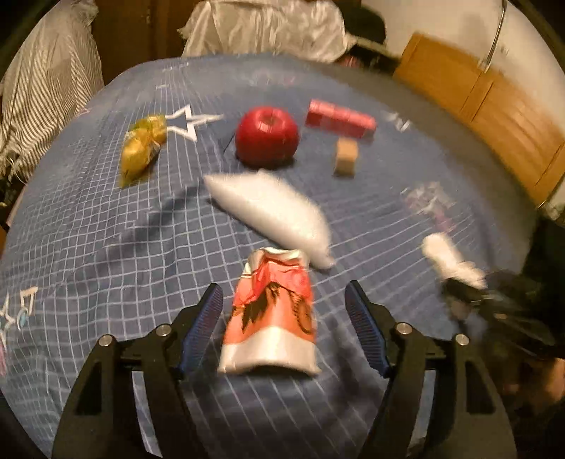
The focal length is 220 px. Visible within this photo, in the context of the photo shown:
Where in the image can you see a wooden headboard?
(494, 117)

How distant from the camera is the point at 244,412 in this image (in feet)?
0.319

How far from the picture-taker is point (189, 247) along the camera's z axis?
15.7 cm

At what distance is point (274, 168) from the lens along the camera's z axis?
0.236 metres

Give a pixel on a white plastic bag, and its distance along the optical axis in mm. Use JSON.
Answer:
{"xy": [272, 212], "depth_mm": 165}

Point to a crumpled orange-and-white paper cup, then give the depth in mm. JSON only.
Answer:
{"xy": [272, 318], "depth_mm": 102}

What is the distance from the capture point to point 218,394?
10.2 cm

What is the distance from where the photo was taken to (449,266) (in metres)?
0.178

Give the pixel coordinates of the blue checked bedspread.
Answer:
(88,230)

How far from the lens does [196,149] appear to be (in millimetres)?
237

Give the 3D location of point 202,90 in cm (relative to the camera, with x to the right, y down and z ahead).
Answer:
(-18.1, -31.8, 37.9)

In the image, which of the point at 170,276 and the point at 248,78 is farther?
the point at 248,78

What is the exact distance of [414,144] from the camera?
1.309 ft

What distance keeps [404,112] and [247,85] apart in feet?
1.710

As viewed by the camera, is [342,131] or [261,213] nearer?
[261,213]

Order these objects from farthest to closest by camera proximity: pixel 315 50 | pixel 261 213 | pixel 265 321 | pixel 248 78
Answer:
pixel 315 50
pixel 248 78
pixel 261 213
pixel 265 321

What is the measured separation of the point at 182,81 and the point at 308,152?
1.486 ft

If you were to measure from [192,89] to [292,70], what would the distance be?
1.402 ft

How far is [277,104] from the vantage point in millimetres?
371

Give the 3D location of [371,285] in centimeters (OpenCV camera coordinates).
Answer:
(7.1, 4.2, 16.4)

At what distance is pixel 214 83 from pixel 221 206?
444 millimetres
